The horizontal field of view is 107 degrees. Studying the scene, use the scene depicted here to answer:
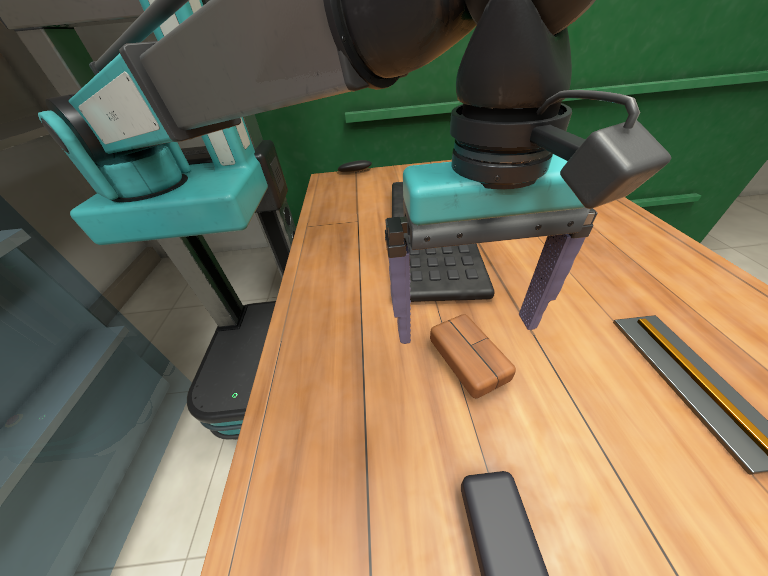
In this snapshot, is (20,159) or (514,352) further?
(20,159)

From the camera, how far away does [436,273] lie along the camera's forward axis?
0.55m

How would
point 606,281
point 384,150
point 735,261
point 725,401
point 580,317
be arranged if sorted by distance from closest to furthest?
point 725,401 → point 580,317 → point 606,281 → point 384,150 → point 735,261

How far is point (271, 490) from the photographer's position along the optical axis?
33.2cm

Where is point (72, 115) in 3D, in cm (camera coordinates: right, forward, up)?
(-55.3, 50.7, 30.6)

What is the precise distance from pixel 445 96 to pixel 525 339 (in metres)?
1.00

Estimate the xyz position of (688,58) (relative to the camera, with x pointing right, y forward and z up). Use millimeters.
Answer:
(1124, 1053, 847)

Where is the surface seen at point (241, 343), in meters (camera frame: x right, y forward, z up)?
(-0.598, 1.198, -0.233)

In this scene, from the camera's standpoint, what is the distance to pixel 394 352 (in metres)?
0.46

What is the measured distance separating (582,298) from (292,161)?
112.7cm

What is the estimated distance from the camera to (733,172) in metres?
1.38

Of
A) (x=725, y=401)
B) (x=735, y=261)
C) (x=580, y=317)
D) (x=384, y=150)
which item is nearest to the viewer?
(x=725, y=401)

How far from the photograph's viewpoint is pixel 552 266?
0.840ft

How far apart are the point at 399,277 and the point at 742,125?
1.95 m

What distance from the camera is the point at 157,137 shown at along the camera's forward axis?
384 millimetres

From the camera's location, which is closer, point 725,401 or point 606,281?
point 725,401

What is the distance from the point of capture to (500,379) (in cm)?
38.2

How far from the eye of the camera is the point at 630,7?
94.5cm

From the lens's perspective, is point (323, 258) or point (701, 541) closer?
point (701, 541)

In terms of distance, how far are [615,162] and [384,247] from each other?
58.0 cm

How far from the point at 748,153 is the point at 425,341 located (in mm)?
1962

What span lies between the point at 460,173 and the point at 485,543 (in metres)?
0.32

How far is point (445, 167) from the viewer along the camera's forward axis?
8.12 inches
